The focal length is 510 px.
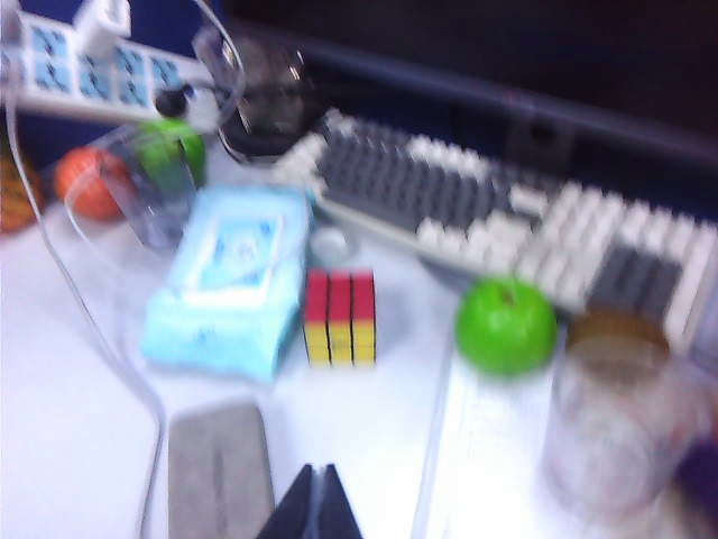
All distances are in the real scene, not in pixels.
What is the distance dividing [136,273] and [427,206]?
12.01 inches

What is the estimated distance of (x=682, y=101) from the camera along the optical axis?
1.099 feet

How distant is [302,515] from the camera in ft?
0.267

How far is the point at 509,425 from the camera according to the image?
1.270ft

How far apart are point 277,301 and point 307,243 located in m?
0.079

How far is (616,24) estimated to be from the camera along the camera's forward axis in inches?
12.70

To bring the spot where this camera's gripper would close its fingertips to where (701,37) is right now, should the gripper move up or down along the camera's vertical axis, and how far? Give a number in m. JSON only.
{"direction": "up", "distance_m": 0.174}

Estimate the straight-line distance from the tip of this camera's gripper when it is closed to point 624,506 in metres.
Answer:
0.299

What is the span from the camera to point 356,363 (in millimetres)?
433

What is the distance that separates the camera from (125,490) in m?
0.366

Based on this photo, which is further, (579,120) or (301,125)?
(301,125)

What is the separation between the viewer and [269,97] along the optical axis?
570 mm

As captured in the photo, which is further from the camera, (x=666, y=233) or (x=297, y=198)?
(x=297, y=198)

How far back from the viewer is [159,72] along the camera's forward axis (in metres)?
0.627

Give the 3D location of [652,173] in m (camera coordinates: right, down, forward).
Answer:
(0.270, -0.089, 0.483)

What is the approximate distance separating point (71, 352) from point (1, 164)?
0.727ft

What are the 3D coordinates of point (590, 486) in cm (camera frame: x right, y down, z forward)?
(13.5, 13.1, 30.8)

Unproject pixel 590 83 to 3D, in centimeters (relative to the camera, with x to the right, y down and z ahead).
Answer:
(15.7, -12.8, 35.8)

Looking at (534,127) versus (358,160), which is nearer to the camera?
(534,127)

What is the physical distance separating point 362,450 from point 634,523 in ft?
0.606

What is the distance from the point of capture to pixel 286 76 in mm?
566

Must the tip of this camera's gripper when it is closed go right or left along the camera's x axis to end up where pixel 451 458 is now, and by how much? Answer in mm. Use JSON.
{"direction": "right", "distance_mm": 71}

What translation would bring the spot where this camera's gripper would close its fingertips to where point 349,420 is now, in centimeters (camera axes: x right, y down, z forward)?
(-0.4, 8.2, 30.3)

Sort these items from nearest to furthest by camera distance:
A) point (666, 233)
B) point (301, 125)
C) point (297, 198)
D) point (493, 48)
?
point (493, 48) → point (666, 233) → point (297, 198) → point (301, 125)

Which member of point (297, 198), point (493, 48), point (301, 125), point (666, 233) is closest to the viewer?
point (493, 48)

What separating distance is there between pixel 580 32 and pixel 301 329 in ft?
1.036

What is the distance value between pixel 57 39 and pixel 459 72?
1.423 feet
